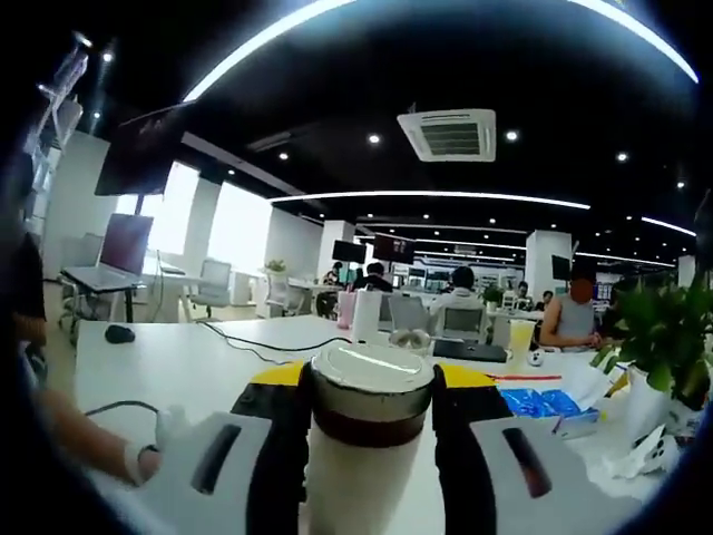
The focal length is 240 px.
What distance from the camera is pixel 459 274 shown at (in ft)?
7.021

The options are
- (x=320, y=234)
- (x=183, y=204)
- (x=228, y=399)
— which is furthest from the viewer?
(x=320, y=234)

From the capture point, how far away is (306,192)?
17.516 feet

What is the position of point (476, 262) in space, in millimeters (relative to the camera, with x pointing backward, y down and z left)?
(-5557, 88, -2716)

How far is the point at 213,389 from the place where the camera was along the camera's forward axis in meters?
0.329

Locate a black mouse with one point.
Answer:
(119, 333)

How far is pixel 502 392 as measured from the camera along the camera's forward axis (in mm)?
365

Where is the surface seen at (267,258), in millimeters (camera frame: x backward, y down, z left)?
(-5527, -24, 2543)

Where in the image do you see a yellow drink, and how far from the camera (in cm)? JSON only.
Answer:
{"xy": [520, 338], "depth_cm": 57.0}

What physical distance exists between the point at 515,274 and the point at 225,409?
628.9cm

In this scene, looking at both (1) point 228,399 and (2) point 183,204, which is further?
(2) point 183,204

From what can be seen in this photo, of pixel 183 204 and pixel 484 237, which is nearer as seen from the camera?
pixel 183 204

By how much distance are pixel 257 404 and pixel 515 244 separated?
6.415m

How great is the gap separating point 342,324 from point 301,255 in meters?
5.692

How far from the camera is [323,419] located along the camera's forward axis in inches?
3.34

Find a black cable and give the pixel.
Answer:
(284, 349)

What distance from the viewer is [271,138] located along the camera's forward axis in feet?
10.602

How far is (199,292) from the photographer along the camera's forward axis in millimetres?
2536

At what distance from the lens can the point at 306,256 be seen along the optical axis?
6.615 metres

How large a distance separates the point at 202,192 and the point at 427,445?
535.4 cm
